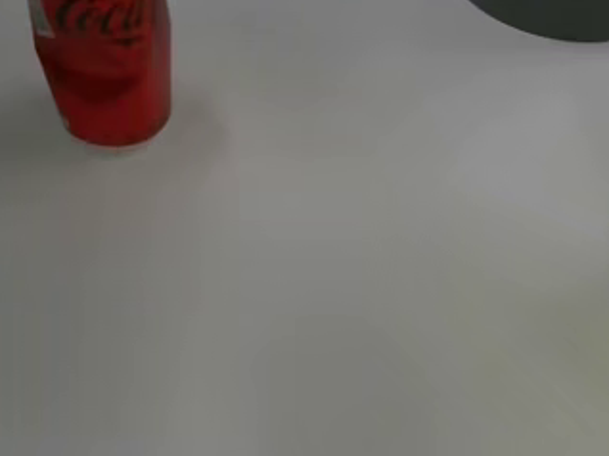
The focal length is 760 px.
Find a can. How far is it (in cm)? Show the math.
Location: (98, 22)
Endpoints: (33, 31), (167, 10)
Size in the image = sqrt((167 - 33)**2 + (31 - 10)**2) = 136 px
Real size ~ 6.9 cm
Distance = focal length * real size / size in the image = 760 * 6.9 / 136 = 38.6 cm
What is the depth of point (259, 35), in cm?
49.5
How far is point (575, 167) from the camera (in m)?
0.43
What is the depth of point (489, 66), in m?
0.48
